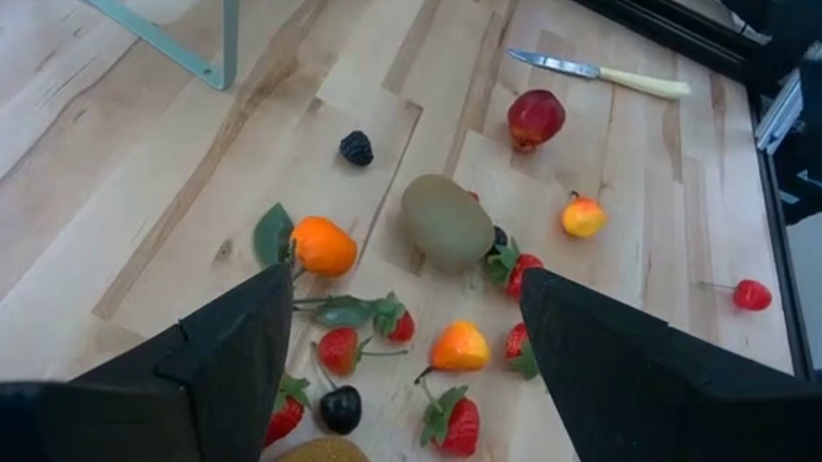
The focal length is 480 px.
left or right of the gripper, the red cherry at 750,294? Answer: right
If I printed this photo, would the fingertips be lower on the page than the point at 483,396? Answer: no
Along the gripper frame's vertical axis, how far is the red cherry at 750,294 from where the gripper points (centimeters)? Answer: down 15.0
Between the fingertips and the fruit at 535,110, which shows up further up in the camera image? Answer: the fruit at 535,110
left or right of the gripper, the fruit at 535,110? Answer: right
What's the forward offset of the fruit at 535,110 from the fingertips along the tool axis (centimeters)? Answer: 31.0
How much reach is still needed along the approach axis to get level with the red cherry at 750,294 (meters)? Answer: 0.246
